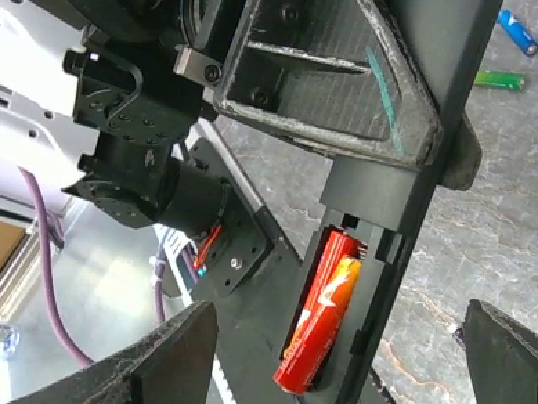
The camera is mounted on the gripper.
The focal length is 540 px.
How big is the sideways gap from the hand to the orange battery located at (307, 352), and which way (inches)?
left 0.3

Find: distance between gripper tips and the blue battery located at (512, 26). I need it in inches. Leave out the unit.
11.8

